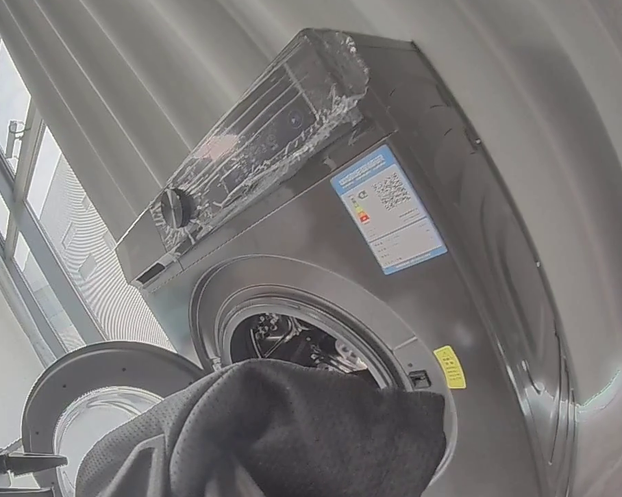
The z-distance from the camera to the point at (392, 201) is 33 centimetres.
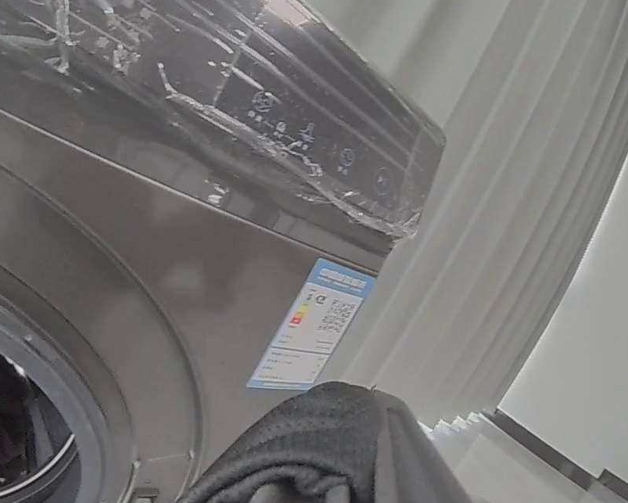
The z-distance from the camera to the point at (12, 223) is 17 centimetres.
